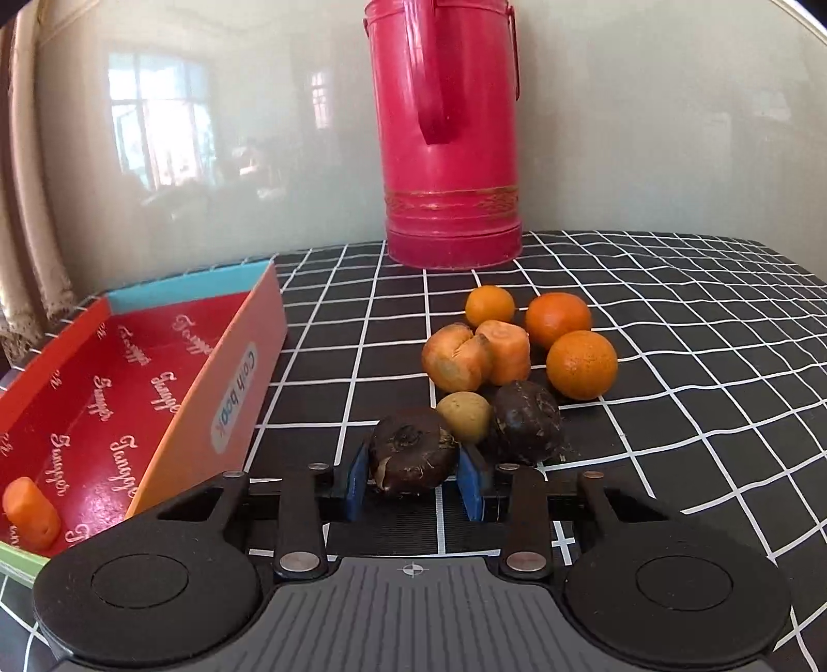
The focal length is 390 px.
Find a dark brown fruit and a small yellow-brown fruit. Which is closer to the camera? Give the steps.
Dark brown fruit: pixel (412, 456), depth ≈ 13.1 cm
Small yellow-brown fruit: pixel (464, 416), depth ≈ 16.0 cm
Compare the depths: 13.1 < 16.0
Closer: dark brown fruit
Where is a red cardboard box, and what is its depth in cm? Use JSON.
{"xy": [129, 409], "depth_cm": 20.6}
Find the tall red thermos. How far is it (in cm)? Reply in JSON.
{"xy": [447, 135], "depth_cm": 28.7}
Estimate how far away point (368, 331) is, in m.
0.271
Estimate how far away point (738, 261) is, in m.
0.360
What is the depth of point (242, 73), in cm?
35.9
